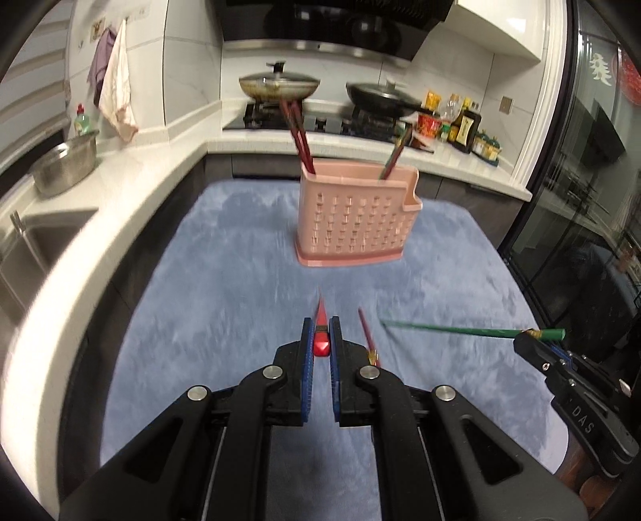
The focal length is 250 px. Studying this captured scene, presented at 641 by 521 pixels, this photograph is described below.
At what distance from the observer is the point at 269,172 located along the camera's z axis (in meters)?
0.73

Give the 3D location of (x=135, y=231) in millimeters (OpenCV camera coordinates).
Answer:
(-329, -52, 343)

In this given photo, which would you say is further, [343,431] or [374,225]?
[374,225]

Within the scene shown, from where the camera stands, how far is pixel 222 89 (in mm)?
954

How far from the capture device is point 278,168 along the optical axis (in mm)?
722

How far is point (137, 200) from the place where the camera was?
359 mm

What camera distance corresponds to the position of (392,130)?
2.894ft

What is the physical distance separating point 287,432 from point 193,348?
0.489ft

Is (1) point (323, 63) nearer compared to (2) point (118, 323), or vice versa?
(2) point (118, 323)

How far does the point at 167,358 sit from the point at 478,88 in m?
1.72

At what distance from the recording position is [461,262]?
437mm

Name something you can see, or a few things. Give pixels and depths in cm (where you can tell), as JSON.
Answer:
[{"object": "red chopstick", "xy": [321, 339]}, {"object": "sink", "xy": [36, 249]}, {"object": "pink perforated utensil holder", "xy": [353, 217], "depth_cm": 33.3}, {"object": "blue mat", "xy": [224, 281], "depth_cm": 33.8}]

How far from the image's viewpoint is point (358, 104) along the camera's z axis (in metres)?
0.83

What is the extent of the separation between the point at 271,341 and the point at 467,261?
408mm

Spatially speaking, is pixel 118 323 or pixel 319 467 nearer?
pixel 319 467

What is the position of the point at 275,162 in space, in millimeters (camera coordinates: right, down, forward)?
(-140, -301, 705)

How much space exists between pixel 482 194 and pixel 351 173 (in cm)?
76.9

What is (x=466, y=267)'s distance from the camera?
427mm
